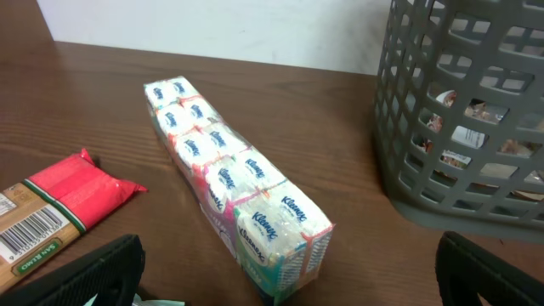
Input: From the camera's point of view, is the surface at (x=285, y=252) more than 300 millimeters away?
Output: nope
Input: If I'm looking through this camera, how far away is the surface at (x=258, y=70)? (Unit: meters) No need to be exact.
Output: Around 0.56 meters.
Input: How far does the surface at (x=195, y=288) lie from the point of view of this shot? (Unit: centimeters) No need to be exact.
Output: Its depth is about 22 centimeters.
